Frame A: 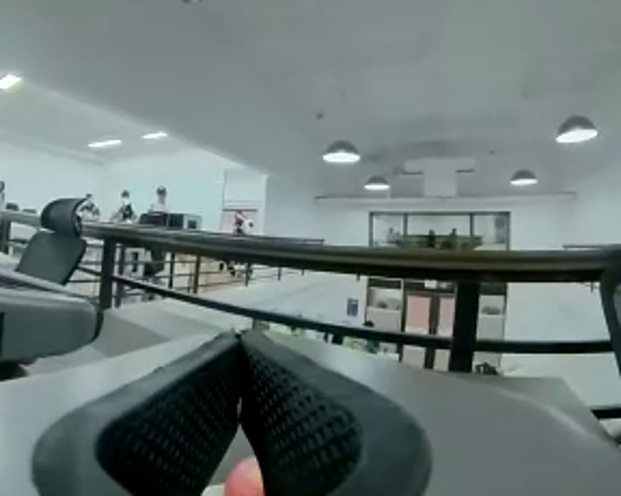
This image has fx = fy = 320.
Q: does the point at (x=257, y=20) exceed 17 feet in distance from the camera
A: no
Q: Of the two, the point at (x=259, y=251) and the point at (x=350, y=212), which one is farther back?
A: point at (x=350, y=212)
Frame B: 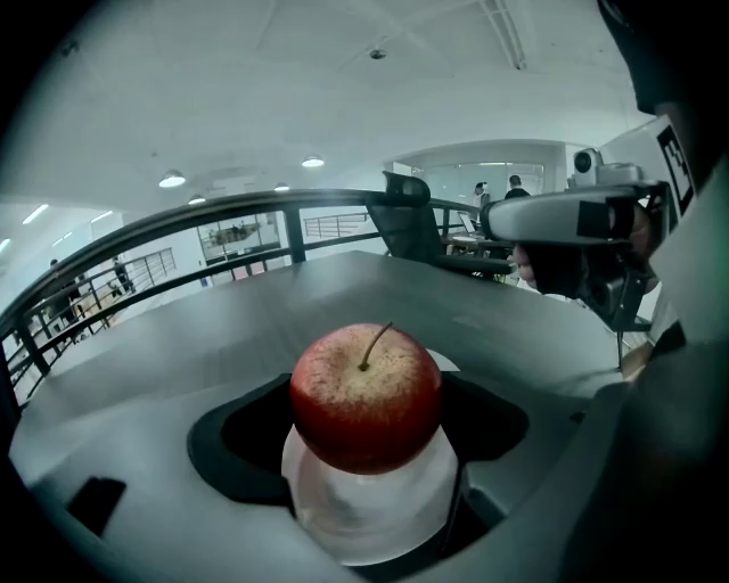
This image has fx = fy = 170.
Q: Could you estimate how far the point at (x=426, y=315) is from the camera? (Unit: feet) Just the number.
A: 0.8
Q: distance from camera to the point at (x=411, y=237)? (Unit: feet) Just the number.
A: 2.8
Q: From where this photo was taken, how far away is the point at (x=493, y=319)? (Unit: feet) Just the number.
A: 0.7
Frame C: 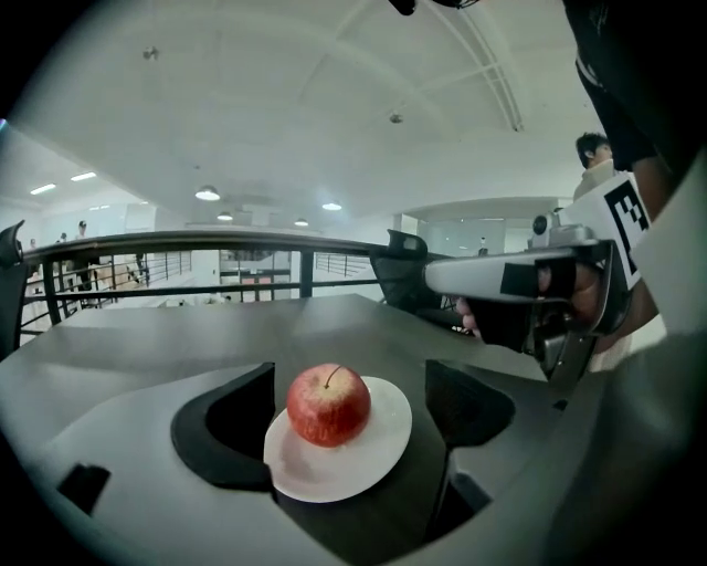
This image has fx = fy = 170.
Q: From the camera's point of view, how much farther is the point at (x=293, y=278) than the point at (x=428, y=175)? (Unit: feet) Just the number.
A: 13.2
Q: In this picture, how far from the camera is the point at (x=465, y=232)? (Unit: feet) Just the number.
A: 13.3
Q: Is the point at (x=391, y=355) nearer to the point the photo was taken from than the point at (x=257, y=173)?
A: yes
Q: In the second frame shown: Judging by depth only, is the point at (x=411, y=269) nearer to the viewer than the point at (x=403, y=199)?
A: yes
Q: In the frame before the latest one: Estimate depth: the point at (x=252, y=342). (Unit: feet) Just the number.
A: 0.7
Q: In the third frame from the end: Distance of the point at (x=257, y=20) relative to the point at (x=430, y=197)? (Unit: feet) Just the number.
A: 14.4
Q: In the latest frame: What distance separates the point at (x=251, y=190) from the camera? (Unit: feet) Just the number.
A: 14.1
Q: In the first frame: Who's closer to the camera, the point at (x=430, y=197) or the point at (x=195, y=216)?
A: point at (x=195, y=216)
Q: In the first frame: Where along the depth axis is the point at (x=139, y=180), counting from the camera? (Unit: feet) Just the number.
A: 17.5
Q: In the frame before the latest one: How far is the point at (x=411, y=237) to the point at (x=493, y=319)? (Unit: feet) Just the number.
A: 2.3
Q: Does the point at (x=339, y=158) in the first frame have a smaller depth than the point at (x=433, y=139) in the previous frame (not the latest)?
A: no
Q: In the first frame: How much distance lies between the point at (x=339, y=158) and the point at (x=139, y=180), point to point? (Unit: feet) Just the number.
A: 12.1
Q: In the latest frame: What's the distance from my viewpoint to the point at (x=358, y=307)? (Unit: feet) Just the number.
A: 2.0
